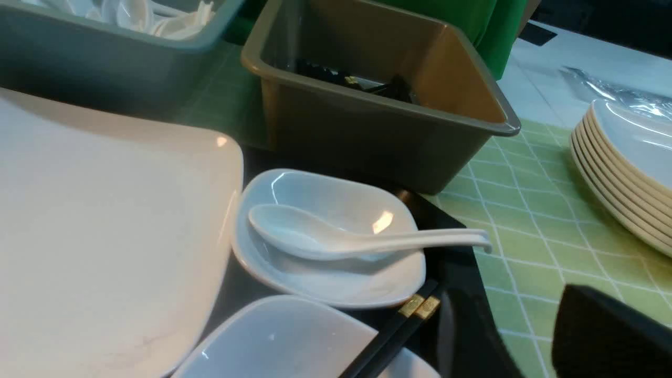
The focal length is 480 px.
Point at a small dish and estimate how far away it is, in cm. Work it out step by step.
Location: (287, 337)
Opposite edges: (208, 336), (374, 336)
Size in the image = 374 − 208 = 166 px
True size ≈ 8.5 cm
Distance = focal length × true size ÷ size in the image = 480 × 8.5 ÷ 166 = 24.6 cm
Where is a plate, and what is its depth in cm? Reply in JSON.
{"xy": [122, 184], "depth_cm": 33.6}
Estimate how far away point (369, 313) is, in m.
0.281
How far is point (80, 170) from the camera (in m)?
0.337
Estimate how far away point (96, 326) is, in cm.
24.7
